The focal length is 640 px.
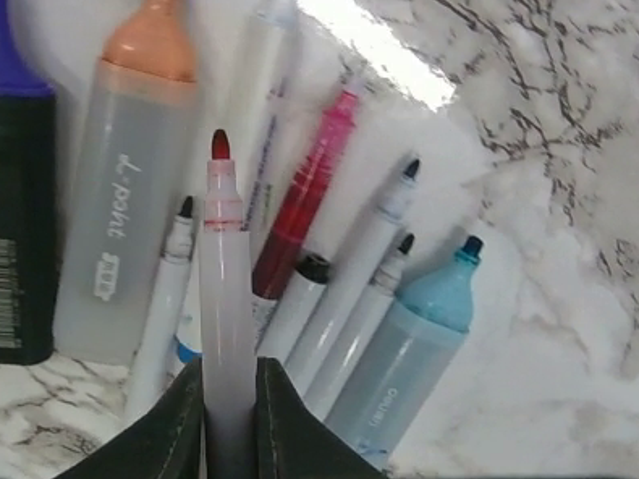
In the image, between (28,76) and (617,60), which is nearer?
(28,76)

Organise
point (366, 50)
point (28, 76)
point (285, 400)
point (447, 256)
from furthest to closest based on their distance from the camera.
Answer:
point (447, 256), point (366, 50), point (28, 76), point (285, 400)

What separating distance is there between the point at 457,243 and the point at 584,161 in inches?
1.58

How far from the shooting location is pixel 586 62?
0.561 ft

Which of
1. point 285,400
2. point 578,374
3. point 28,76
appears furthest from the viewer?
point 578,374

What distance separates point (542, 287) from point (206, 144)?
10.6 centimetres

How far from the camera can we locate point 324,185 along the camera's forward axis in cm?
16.5

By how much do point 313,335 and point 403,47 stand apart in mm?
79

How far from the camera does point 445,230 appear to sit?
18.1 centimetres

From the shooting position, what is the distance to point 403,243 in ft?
0.576

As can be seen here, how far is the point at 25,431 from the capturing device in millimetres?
185

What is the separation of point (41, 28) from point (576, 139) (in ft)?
0.457

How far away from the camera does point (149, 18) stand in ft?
0.464

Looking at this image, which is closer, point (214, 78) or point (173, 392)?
point (173, 392)

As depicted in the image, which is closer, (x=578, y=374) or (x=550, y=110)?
(x=550, y=110)

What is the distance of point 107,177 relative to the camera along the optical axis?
0.148 m

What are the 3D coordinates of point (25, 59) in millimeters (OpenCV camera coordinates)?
(-71, -43, 149)

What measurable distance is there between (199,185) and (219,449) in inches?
2.97

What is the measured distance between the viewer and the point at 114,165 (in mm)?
148

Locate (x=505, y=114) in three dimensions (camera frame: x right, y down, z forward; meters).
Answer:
(0.048, -0.032, 0.173)

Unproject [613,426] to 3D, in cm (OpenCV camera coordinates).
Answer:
(9.8, 6.3, 21.6)

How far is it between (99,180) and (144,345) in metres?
0.049

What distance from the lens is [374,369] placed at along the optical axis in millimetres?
182
